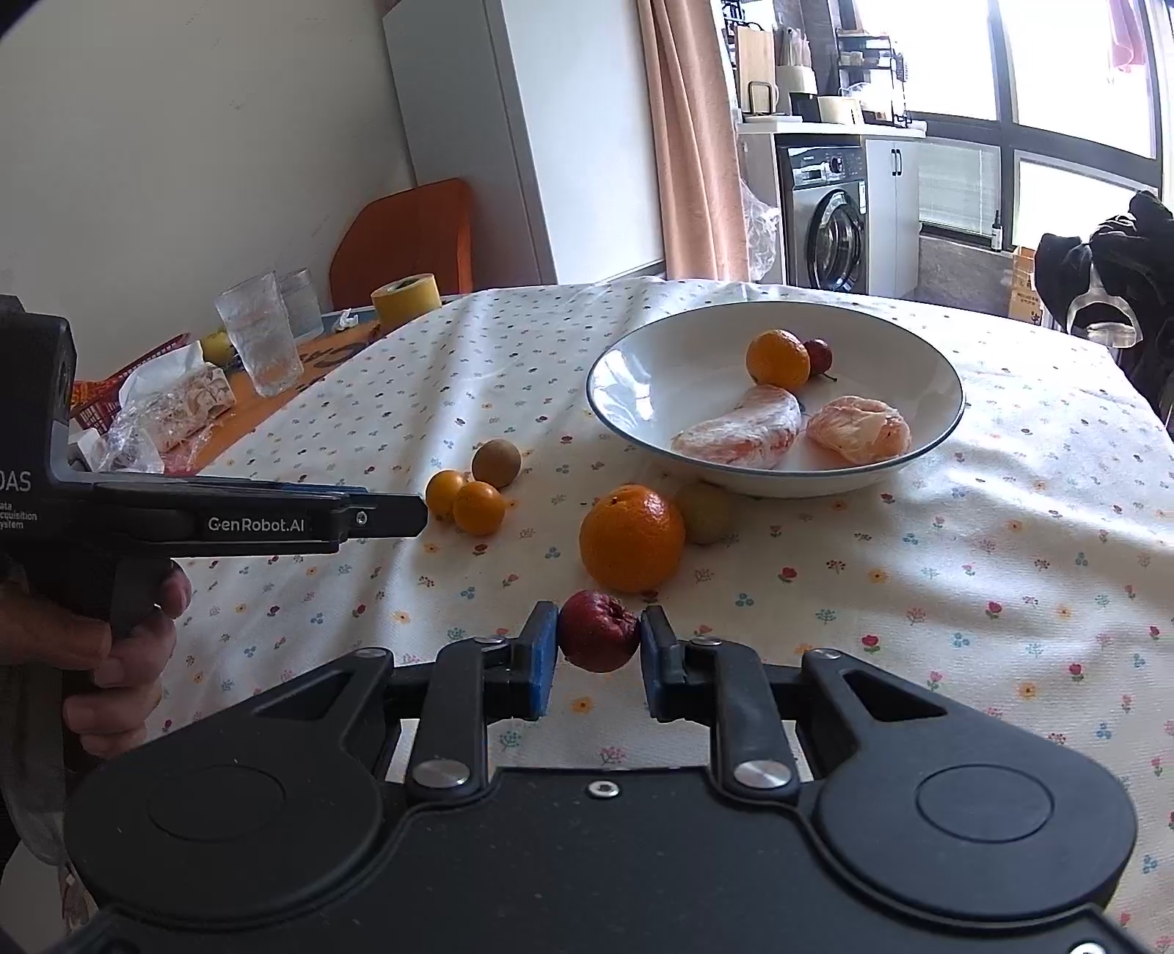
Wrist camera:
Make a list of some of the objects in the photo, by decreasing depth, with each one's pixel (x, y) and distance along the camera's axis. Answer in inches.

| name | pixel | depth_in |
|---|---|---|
| washing machine | [823, 188] | 59.8 |
| clear plastic bag | [762, 221] | 52.8 |
| orange chair | [425, 228] | 43.6 |
| yellow-green round fruit | [217, 349] | 25.9 |
| clear drinking glass | [298, 293] | 25.1 |
| yellow tape roll | [398, 303] | 22.4 |
| clear drinking glass | [253, 312] | 18.1 |
| white plate | [668, 375] | 13.3 |
| orange fruit | [778, 358] | 11.6 |
| brown round fruit | [497, 463] | 11.2 |
| orange fruit | [442, 489] | 10.5 |
| orange fruit | [478, 508] | 10.0 |
| raw chicken piece | [765, 422] | 9.9 |
| yellow-green round fruit | [705, 508] | 8.9 |
| raw chicken piece | [862, 431] | 8.9 |
| orange fruit | [632, 539] | 8.0 |

